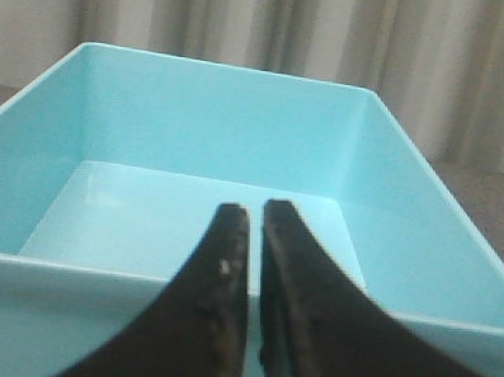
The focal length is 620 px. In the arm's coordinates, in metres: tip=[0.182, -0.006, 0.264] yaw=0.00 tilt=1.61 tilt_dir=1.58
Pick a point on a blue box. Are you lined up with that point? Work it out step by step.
Blue box: pixel (108, 187)
Where the gripper would land if lowered vertically: below the picture
Gap right in the picture ≈ -0.068 m
Gap up in the picture ≈ 0.336 m
Picture right, in the arm's axes = (cos(yaw), sin(yaw)) = (cos(0.00), sin(0.00)) = (1.000, 0.000)
Picture up, in the arm's axes = (-sin(yaw), cos(yaw)) = (0.000, 1.000)
Move = gap right × picture right + gap up × picture up = -0.068 × (1.000, 0.000) + 0.336 × (0.000, 1.000) = (-0.068, 0.336) m
New position = tip + move = (0.182, -0.006) + (-0.068, 0.336) = (0.114, 0.330) m
Length of the move = √((-0.068)² + 0.336²) = 0.343 m
Lined up (within 0.02 m)? 0.343 ≥ 0.02, so no
